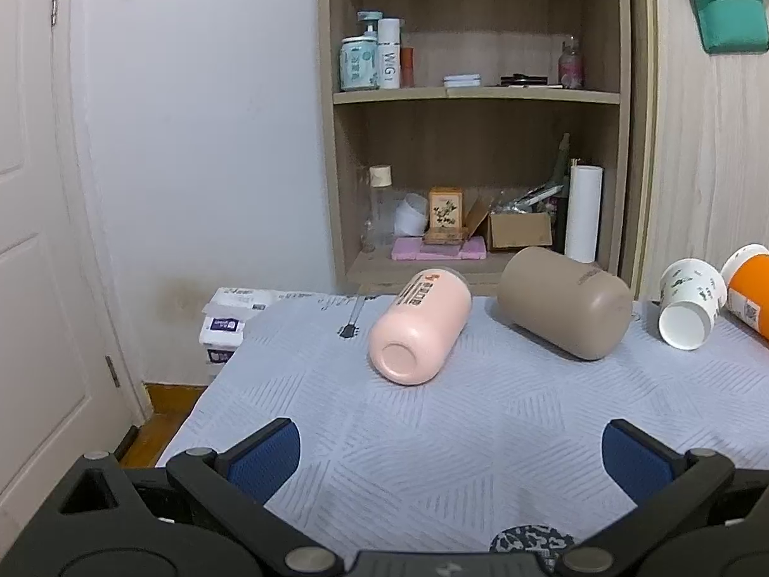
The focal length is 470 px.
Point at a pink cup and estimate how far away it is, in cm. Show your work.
Location: (420, 325)
Opposite edges: (387, 307), (454, 344)
Size in the image = √((454 − 387)² + (344 − 307)²) = 77 px
Physical size ≈ 5.9 cm
Distance from the camera = focal length × physical size / size in the image = 470 × 5.9 / 77 = 36.0 cm
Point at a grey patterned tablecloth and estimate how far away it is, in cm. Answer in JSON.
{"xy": [503, 428], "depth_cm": 31.5}
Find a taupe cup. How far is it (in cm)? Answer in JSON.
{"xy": [563, 311], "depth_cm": 37.3}
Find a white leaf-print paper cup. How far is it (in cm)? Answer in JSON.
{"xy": [690, 311], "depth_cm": 38.6}
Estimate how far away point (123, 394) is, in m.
1.25
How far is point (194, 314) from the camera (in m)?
1.23
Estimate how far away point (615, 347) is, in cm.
40.9
